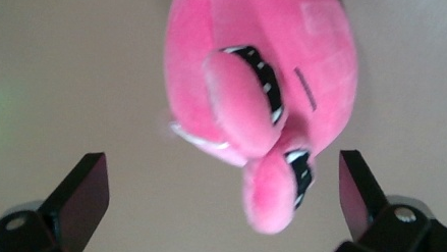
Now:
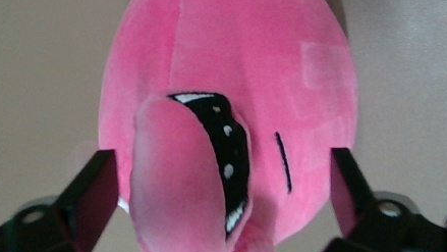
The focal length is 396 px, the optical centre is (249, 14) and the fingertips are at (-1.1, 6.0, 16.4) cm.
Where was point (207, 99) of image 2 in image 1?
[243, 49]
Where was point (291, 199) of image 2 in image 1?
[317, 114]
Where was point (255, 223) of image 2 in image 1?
[294, 129]
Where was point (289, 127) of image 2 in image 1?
[304, 63]
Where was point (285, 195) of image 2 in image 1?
[312, 111]
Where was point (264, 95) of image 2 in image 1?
[281, 44]
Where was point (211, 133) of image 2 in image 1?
[251, 66]
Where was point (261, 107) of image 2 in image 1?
[280, 53]
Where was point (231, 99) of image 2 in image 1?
[259, 49]
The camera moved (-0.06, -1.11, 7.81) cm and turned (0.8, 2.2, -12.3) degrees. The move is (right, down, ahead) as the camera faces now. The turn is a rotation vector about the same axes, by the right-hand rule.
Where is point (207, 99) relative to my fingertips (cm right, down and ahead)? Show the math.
In image 1: (243, 49)
Lens distortion: small
With the camera's turn undone = (243, 49) rotated by (-0.8, -2.2, 12.3) degrees = (220, 51)
Shift in y = 51 - 99 = -48 px
Pixels from centre = 51 - 14 = 37 px
Depth = (focal length · move down - pixels from centre · move ahead) / shift = (396 · (-1.11) - 37 · 7.81) / (-48) = (-439.56 - 288.97) / (-48) = -728.53 / (-48) = 15.2 cm
Right of the camera = (x - centre x) · depth / focal length = (207 - 249) · 15.2 / 396 = -1.6 cm
Down from the camera = (y - centre y) · depth / focal length = (99 - 14) · 15.2 / 396 = 3.3 cm
Offset = (right, down, depth) - fingertips = (-1.6, 3.3, 15.2) - (-1.1, 6.0, 16.4) = (-0.5, -2.7, -1.2) cm
Between the fingers? no
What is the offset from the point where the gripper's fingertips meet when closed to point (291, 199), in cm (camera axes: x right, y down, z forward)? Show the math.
In image 1: (317, 114)
Lens distortion: small
With the camera's turn undone = (317, 114) rotated by (-0.8, -2.2, 12.3) degrees = (278, 130)
Shift in y = 130 - 199 = -69 px
Pixels from centre = 130 - 14 = 116 px
Depth = (focal length · move down - pixels from centre · move ahead) / shift = (396 · (-1.11) - 116 · 7.81) / (-69) = (-439.56 - 905.96) / (-69) = -1345.52 / (-69) = 19.5 cm
Right of the camera = (x - centre x) · depth / focal length = (291 - 249) · 19.5 / 396 = 2.1 cm
Down from the camera = (y - centre y) · depth / focal length = (199 - 14) · 19.5 / 396 = 9.1 cm
Offset = (right, down, depth) - fingertips = (2.1, 9.1, 19.5) - (-1.1, 6.0, 16.4) = (3.2, 3.1, 3.1) cm
Between the fingers? no
